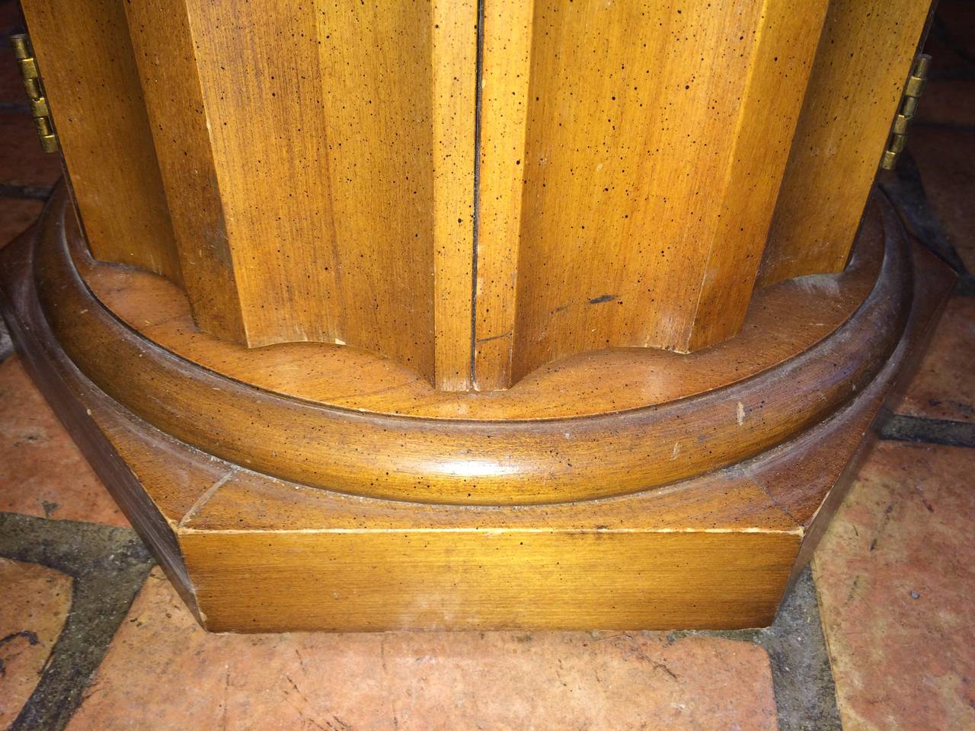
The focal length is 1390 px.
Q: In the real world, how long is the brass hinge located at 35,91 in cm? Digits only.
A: 6.0
